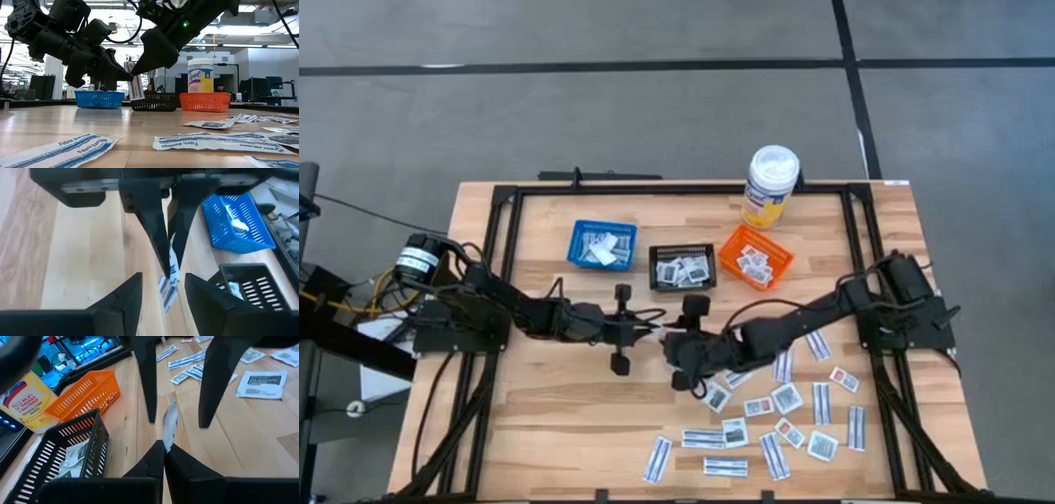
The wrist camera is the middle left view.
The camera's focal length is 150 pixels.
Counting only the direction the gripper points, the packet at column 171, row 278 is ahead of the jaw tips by 8 mm.
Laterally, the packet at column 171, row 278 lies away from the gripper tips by 7 mm right.
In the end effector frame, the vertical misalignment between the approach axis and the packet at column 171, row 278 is 5 mm down.
